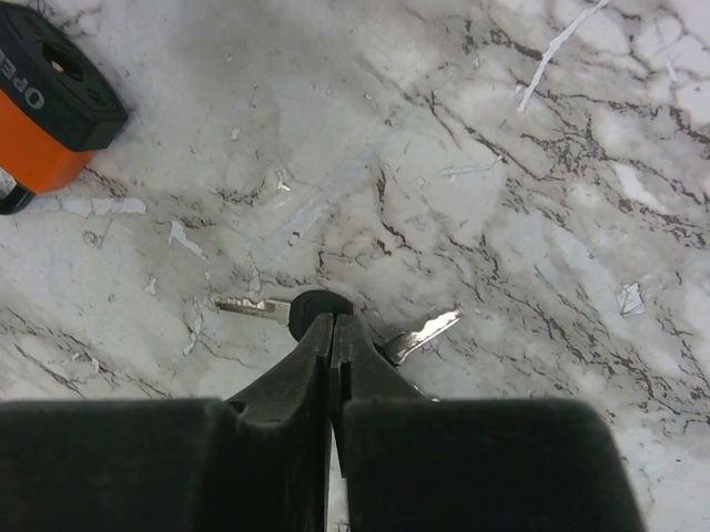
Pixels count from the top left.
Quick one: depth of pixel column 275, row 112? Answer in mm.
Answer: 143 mm
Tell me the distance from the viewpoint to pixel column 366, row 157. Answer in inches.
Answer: 5.6 in
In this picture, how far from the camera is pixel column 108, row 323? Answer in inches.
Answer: 7.1 in
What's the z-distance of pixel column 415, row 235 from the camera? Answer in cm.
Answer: 14.8 cm
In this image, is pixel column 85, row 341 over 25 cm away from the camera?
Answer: no
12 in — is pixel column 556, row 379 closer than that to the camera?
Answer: yes
